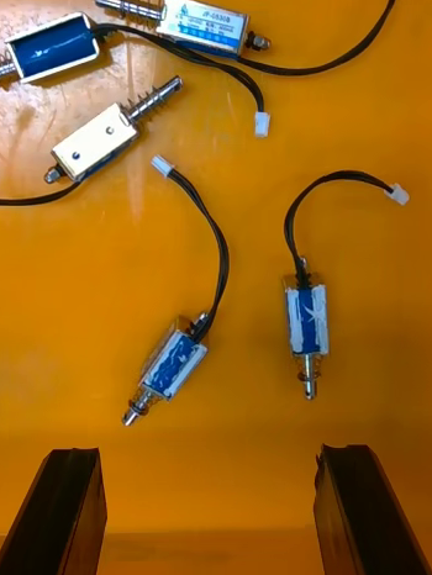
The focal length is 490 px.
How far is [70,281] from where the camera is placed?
0.649 feet

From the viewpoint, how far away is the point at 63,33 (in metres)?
0.157

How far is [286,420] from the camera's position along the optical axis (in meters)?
0.219

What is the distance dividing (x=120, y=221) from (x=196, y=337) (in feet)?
0.181

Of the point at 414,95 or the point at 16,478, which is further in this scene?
the point at 16,478

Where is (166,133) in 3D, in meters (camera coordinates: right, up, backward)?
(-0.019, 0.059, -0.180)

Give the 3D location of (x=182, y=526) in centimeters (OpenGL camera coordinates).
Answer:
(-1.6, -11.0, -23.6)

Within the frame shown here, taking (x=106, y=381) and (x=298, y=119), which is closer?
(x=298, y=119)

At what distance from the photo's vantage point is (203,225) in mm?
191

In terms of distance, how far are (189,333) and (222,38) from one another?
11.1 cm

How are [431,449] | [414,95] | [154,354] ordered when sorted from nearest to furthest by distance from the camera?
[414,95] → [154,354] → [431,449]

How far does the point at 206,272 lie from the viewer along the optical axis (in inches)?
7.77

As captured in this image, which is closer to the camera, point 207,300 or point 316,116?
point 316,116

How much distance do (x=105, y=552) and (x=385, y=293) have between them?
0.555 ft

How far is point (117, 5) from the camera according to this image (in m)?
0.156

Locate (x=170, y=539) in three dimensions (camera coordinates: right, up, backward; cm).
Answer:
(-2.1, -11.5, -23.5)

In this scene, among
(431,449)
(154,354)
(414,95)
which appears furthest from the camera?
(431,449)

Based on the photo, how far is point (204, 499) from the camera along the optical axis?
0.232m

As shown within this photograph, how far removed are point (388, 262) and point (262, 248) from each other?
2.03 inches

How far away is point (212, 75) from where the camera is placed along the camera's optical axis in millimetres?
173

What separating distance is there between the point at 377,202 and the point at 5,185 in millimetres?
146

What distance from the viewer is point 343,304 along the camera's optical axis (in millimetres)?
202

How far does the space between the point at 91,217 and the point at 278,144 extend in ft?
0.256
